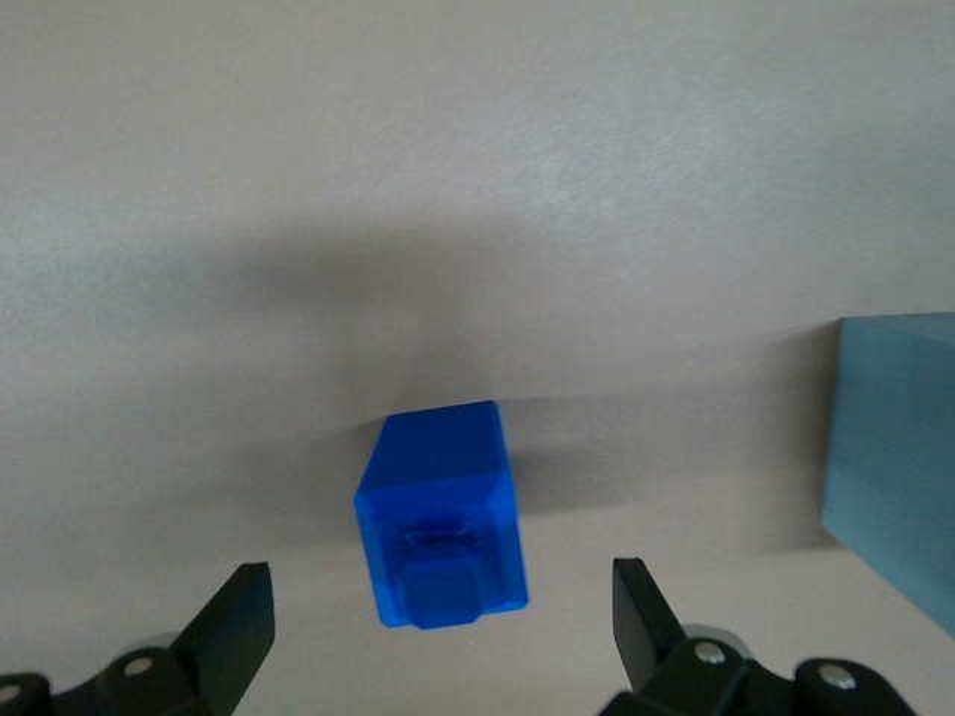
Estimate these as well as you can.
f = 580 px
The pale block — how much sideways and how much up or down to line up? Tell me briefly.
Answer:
14.9 cm right and 1.7 cm up to line up with the pale block.
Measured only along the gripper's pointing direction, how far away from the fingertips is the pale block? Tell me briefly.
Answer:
4.2 cm more.
